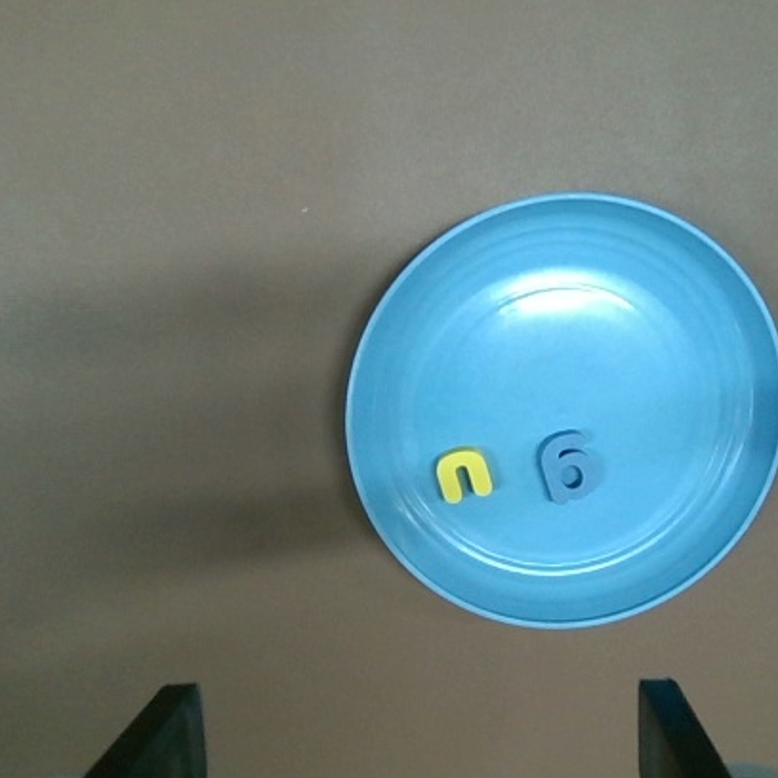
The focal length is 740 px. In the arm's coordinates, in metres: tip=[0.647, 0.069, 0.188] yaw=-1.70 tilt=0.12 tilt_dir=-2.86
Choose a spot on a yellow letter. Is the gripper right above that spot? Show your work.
Yellow letter: pixel (464, 458)
Going straight down, the gripper lands at: (424, 462)
Error right in the picture ≈ 0.019 m
Error up in the picture ≈ 0.002 m
Picture right, in the arm's axes = (cos(yaw), sin(yaw)) = (cos(-1.70), sin(-1.70)) = (-0.129, -0.992)
Picture up, in the arm's axes = (-sin(yaw), cos(yaw)) = (0.992, -0.129)
Move = error right × picture right + error up × picture up = 0.019 × (-0.129, -0.992) + 0.002 × (0.992, -0.129) = (0.000, -0.019) m
Goal = tip + move = (0.647, 0.069) + (0.000, -0.019) = (0.647, 0.050) m
Distance to move = √(0.000² + (-0.019)²) = 0.019 m
Lined up (within 0.02 m)? 0.019 < 0.02, so yes
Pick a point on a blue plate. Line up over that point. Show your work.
Blue plate: pixel (567, 418)
Going straight down, the gripper lands at: (424, 462)
Error right in the picture ≈ 0.067 m
Error up in the picture ≈ 0.019 m
Picture right, in the arm's axes = (cos(yaw), sin(yaw)) = (cos(-1.70), sin(-1.70)) = (-0.129, -0.992)
Picture up, in the arm's axes = (-sin(yaw), cos(yaw)) = (0.992, -0.129)
Move = error right × picture right + error up × picture up = 0.067 × (-0.129, -0.992) + 0.019 × (0.992, -0.129) = (0.010, -0.069) m
Goal = tip + move = (0.647, 0.069) + (0.010, -0.069) = (0.657, 0.000) m
Distance to move = √(0.010² + (-0.069)²) = 0.070 m
Lined up before the move (within 0.02 m)? 0.070 ≥ 0.02, so no
